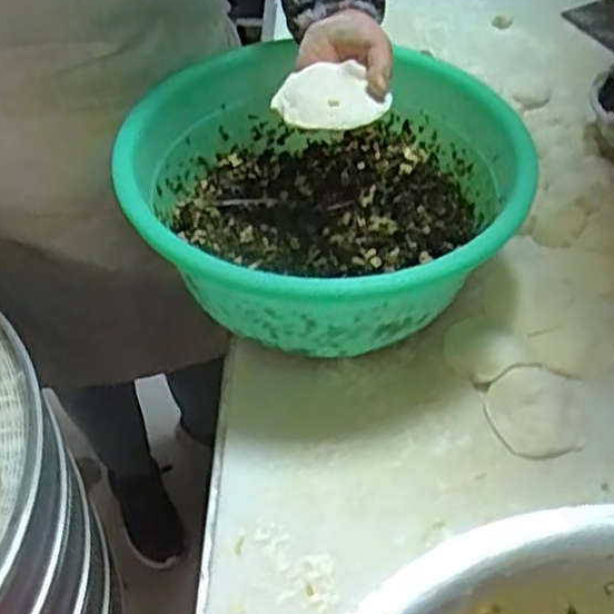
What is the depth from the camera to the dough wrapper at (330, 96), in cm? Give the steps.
Edge pixels: (269, 105), (392, 96)
Physical size across the view: about 10.3 cm
Size in pixels = sqrt((392 - 269)^2 + (105 - 96)^2) = 123 px
Focal length: about 770 px
Depth = focal length * physical size / size in pixels = 770 * 10.3 / 123 = 64.5 cm
